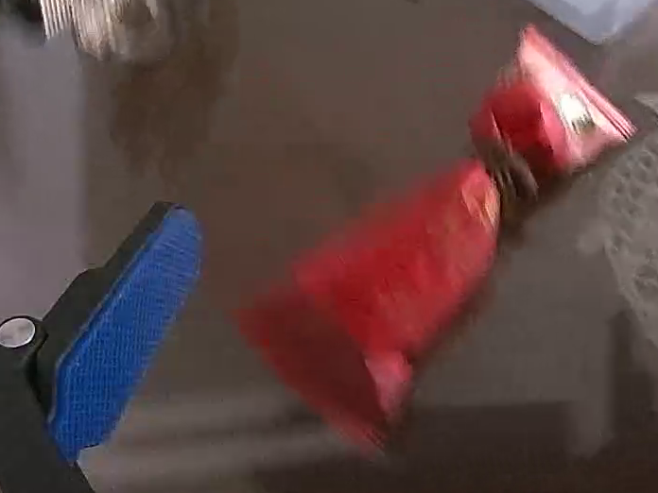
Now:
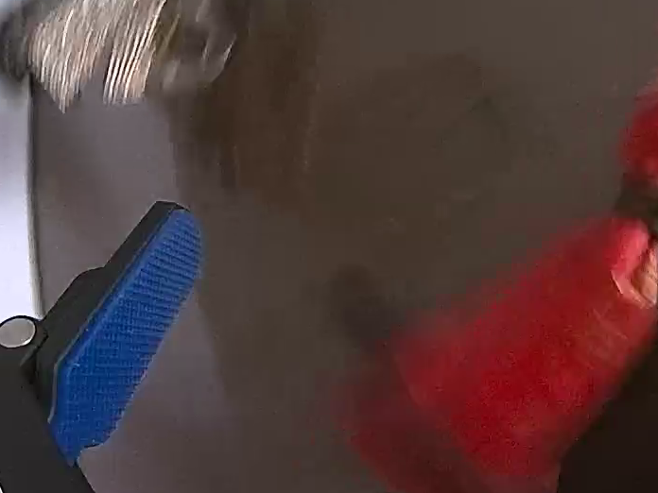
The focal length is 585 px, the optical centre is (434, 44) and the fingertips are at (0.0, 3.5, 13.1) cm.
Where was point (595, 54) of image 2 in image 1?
[460, 67]
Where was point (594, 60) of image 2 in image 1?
[459, 72]
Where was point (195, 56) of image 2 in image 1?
[145, 34]
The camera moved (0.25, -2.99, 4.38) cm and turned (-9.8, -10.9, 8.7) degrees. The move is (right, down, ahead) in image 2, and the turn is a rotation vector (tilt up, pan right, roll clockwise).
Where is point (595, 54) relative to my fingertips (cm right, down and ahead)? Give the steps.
Match in image 1: (460, 67)
Lens distortion: small
With the camera's turn undone = (460, 67) rotated by (9.8, 10.9, -8.7) degrees = (570, -47)
Shift in y = -47 - 54 = -101 px
Pixels from centre = -47 - 44 = -91 px
Depth = (focal length * move down - pixels from centre * move ahead) / shift = (585 * (-2.99) - (-91) * 4.38) / (-101) = (-1749.15 - (-398.58)) / (-101) = -1350.57 / (-101) = 13.4 cm
Right of the camera = (x - centre x) * depth / focal length = (595 - 434) * 13.4 / 585 = 3.7 cm
Down from the camera = (y - centre y) * depth / focal length = (54 - 44) * 13.4 / 585 = 0.2 cm
Offset = (right, down, depth) - fingertips = (3.7, 0.2, 13.4) - (0.0, 3.5, 13.1) = (3.7, -3.3, 0.3) cm
Would closing now pinch that exact spot? no
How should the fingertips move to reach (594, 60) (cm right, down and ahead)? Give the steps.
Match in image 1: (459, 72)
Lens distortion: small
With the camera's turn undone = (459, 72) rotated by (9.8, 10.9, -8.7) degrees = (570, -42)
Shift in y = -42 - 60 = -102 px
Pixels from centre = -42 - 44 = -86 px
Depth = (focal length * move down - pixels from centre * move ahead) / shift = (585 * (-2.99) - (-86) * 4.38) / (-102) = (-1749.15 - (-376.68)) / (-102) = -1372.47 / (-102) = 13.5 cm
Right of the camera = (x - centre x) * depth / focal length = (594 - 434) * 13.5 / 585 = 3.7 cm
Down from the camera = (y - centre y) * depth / focal length = (60 - 44) * 13.5 / 585 = 0.4 cm
Offset = (right, down, depth) - fingertips = (3.7, 0.4, 13.5) - (0.0, 3.5, 13.1) = (3.7, -3.1, 0.4) cm
Would closing now pinch that exact spot? no
